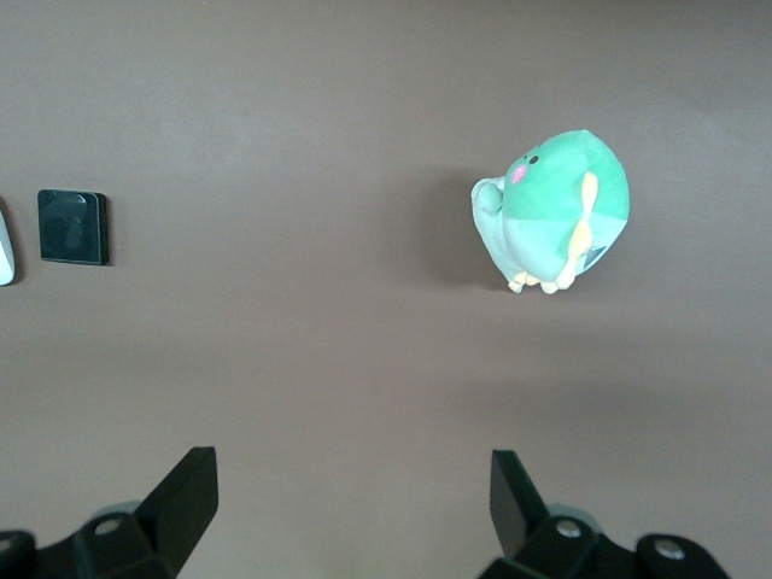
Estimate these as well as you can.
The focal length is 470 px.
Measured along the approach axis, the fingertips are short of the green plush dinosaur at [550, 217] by 21.9 cm.
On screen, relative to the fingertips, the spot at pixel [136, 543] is lower.
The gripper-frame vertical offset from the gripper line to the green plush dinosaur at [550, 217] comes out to 9.4 cm up.
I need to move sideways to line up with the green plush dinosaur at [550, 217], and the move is 14.2 cm right.
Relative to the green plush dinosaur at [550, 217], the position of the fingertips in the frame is lower.
